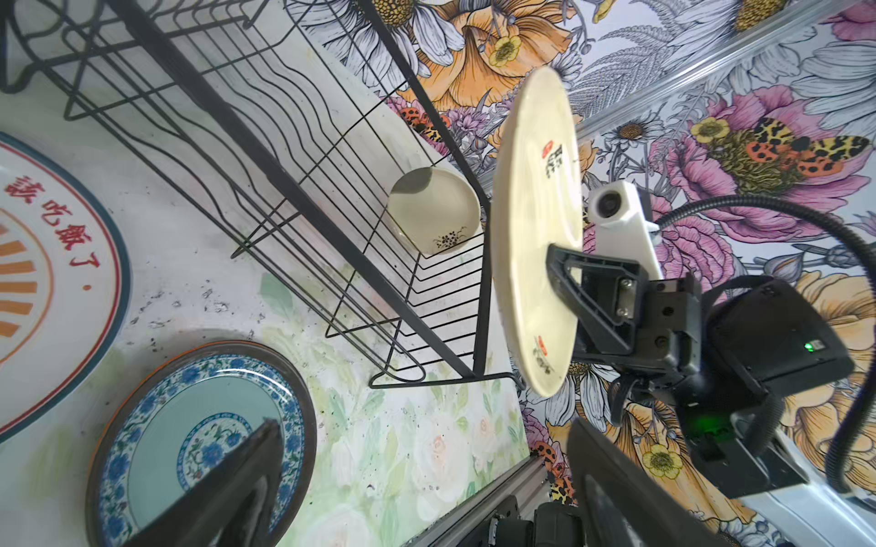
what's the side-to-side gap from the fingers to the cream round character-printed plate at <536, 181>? right by 67 mm
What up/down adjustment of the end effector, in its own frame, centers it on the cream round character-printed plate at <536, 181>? up by 47 mm
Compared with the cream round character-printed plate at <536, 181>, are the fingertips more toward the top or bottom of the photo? bottom
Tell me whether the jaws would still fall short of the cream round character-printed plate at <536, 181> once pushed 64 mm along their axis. yes
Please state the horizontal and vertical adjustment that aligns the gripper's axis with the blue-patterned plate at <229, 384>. left by 163 mm / down by 113 mm
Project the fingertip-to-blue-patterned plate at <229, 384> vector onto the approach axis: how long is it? 129 mm
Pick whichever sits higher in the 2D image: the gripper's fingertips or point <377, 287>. point <377, 287>
